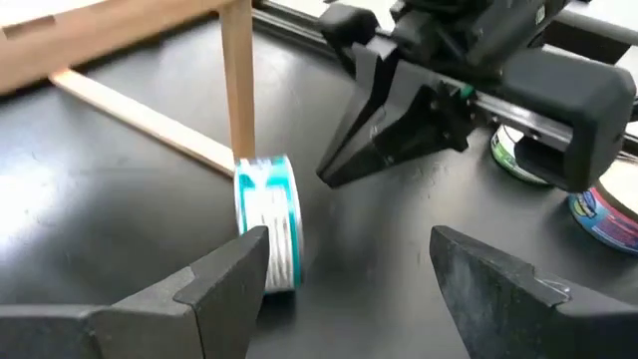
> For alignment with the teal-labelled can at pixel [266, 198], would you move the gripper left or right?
left
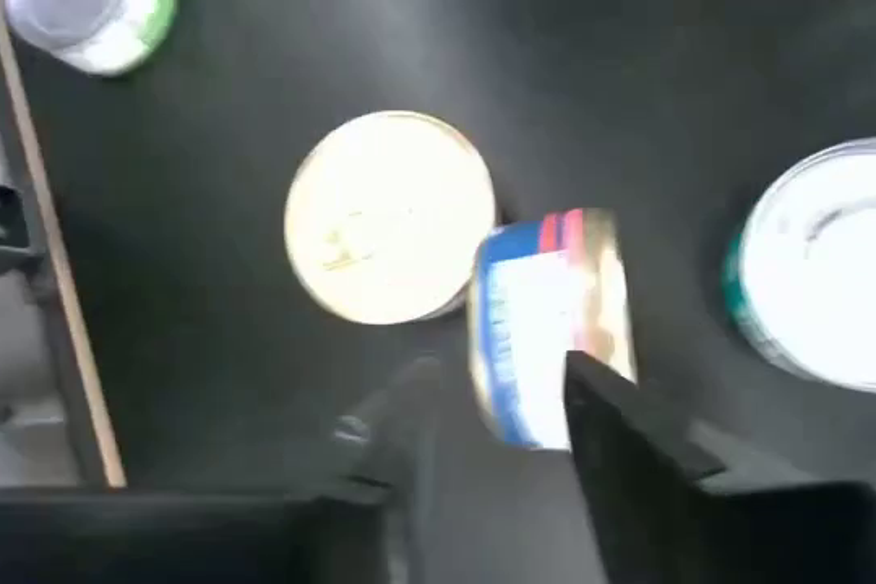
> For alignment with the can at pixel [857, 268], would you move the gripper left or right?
right
